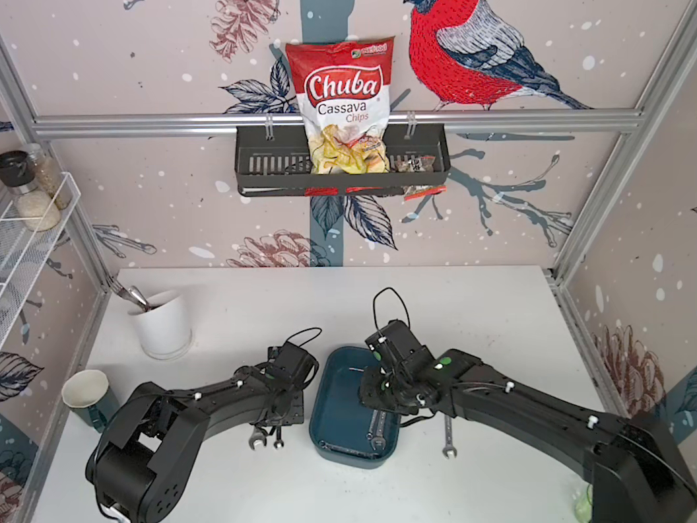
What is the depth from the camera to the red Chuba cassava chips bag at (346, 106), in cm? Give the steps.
Actual span ≈ 16.0 cm
Edge pixels: (300, 111), (391, 102)
Span in the image = √((391 − 300)² + (111 − 102)²) = 91 px
Focal length ≈ 480 px
Depth = focal length × actual span / span in the image = 480 × 16.0 / 91 = 84.4 cm
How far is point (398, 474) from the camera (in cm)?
90.0
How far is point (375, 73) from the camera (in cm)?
81.6
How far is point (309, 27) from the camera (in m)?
0.85
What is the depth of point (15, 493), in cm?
91.3
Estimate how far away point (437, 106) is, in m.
0.97
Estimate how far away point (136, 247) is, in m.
1.22
